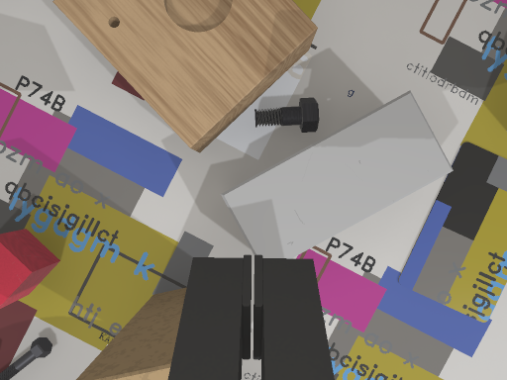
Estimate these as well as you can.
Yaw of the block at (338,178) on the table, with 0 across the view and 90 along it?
29 degrees.
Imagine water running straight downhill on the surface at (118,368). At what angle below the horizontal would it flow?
90 degrees.
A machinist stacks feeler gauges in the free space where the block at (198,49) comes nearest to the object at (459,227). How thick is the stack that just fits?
3.8 inches.
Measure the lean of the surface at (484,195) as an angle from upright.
90 degrees.
